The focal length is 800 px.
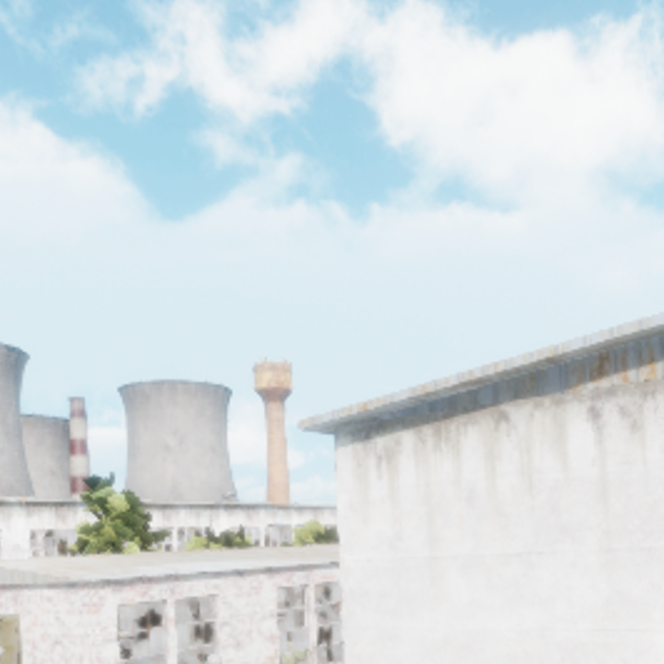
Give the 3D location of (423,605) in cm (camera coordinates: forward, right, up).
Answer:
(1427, 166, -513)

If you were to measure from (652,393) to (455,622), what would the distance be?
17.9 feet

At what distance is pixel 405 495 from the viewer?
49.2 ft

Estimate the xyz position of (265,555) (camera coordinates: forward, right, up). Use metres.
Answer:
(31.70, -2.62, -9.01)

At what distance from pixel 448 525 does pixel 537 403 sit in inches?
111

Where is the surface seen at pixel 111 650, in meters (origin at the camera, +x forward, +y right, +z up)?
(22.34, -6.14, -8.97)

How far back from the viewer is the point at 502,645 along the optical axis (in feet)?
42.8

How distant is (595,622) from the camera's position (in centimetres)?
1206

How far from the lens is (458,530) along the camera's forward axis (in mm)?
14109

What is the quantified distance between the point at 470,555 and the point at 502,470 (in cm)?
168

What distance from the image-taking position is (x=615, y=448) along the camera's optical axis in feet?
41.1

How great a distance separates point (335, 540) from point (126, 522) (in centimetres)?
1674

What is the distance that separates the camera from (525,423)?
13677 mm

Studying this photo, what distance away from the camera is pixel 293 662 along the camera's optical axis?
1121 inches

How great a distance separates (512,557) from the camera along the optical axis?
13282 mm

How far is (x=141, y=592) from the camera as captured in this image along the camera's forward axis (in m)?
23.5
